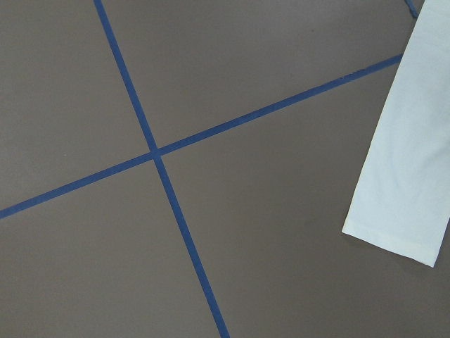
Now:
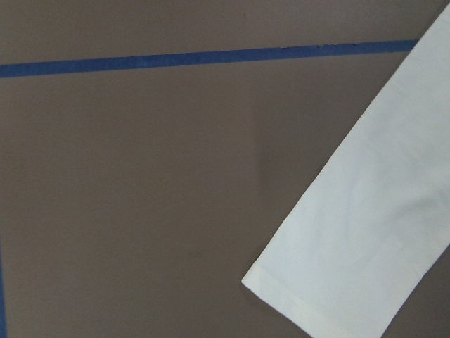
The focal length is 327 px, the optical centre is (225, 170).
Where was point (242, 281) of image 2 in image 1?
[342, 231]
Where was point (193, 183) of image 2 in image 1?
[293, 181]
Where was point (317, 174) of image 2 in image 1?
[367, 154]
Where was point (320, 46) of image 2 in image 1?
[343, 77]
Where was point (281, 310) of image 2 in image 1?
[372, 243]
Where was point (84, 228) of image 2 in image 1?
[239, 225]
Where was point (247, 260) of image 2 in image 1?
[340, 218]
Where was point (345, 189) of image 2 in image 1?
[387, 157]
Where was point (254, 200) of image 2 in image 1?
[333, 181]
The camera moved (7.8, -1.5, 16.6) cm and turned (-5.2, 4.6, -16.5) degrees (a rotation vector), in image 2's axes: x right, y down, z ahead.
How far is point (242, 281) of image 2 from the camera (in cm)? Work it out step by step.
In image 1: (342, 231)
Lens distortion: small
With the camera's turn undone = (342, 231) rotated by (5.2, -4.6, 16.5) degrees = (295, 226)
Parallax in y = 226 - 281 = -55 px
Pixels from centre = 226 - 170 = 56 px
Depth = (focal length * move down - pixels from centre * move ahead) / parallax = (327 * (-1.5) - 56 * 16.6) / (-55) = (-490.5 - 929.6) / (-55) = -1420.1 / (-55) = 25.8 cm
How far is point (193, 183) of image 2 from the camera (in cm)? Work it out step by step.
In image 1: (293, 181)
Lens distortion: small
With the camera's turn undone = (293, 181) rotated by (5.2, -4.6, 16.5) degrees = (265, 167)
Parallax in x = 265 - 193 = 72 px
Pixels from centre = 265 - 225 = 40 px
Depth = (focal length * move right - pixels from centre * move ahead) / parallax = (327 * 7.8 - 40 * 16.6) / 72 = (2550.6 - 664) / 72 = 1886.6 / 72 = 26.2 cm
